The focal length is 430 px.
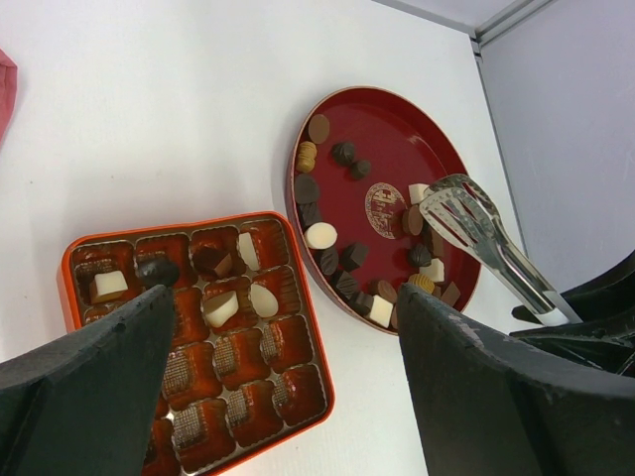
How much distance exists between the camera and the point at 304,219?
433 mm

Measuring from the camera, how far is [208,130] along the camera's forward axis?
41.5 cm

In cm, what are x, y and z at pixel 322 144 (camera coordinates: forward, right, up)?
(49.1, 0.5, 10.7)

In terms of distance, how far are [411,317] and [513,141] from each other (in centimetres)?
75.8

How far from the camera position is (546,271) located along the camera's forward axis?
2.487 ft

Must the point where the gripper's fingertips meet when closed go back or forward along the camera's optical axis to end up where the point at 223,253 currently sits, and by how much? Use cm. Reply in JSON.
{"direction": "forward", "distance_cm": 20.7}

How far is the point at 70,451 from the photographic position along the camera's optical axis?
0.07 meters

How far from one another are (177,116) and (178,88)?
0.099 feet

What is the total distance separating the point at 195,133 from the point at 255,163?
6.6 centimetres

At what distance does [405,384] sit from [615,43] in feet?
1.95

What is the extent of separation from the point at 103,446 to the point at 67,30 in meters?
0.39

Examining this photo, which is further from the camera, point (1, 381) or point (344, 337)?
point (344, 337)

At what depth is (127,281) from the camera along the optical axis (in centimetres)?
31.0

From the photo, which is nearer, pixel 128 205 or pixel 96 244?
pixel 96 244

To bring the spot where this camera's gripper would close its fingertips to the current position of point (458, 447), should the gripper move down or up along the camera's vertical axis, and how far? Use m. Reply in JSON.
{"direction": "down", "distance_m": 0.028}

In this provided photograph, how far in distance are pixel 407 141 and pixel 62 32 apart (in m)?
0.41

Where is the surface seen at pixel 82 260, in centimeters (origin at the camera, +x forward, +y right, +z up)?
(29.8, -17.0, -1.6)

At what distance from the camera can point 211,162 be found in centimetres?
40.9

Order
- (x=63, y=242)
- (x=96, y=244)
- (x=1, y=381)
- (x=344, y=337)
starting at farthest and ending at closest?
(x=344, y=337) > (x=63, y=242) > (x=96, y=244) > (x=1, y=381)

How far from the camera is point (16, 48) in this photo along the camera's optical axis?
0.33 meters

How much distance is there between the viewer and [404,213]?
530 mm

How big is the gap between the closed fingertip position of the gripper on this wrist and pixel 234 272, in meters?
0.22

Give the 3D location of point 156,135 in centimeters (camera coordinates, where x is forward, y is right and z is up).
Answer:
(38.2, -14.8, 9.4)

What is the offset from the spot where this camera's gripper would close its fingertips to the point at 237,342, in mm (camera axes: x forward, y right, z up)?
(201, -54, -67)

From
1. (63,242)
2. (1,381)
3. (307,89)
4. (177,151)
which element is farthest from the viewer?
(307,89)

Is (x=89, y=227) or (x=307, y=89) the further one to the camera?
(x=307, y=89)

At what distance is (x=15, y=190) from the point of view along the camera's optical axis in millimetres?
307
